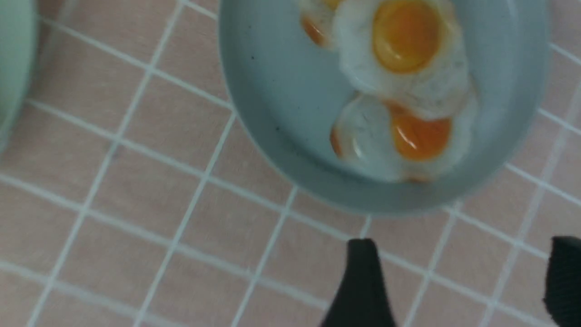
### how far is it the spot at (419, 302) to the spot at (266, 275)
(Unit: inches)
approximately 4 inches

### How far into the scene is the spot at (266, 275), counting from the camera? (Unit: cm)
approximately 23 centimeters

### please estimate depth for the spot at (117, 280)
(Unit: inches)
approximately 8 inches

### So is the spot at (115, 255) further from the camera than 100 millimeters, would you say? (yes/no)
yes

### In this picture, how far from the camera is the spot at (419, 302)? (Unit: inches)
approximately 10 inches

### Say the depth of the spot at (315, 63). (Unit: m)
approximately 0.23 meters

